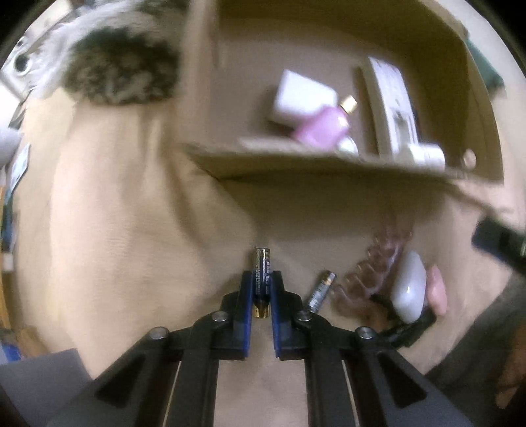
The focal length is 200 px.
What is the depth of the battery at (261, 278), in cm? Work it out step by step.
Actual size ≈ 4.3 cm
Endpoints: (261, 247), (261, 318)
Size in pixels = 318 - 247 = 71 px
Depth = focal length × actual size / size in pixels = 200 × 4.3 / 71 = 12.1 cm
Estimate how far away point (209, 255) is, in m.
0.122
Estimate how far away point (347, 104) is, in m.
0.143
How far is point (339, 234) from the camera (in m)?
0.135
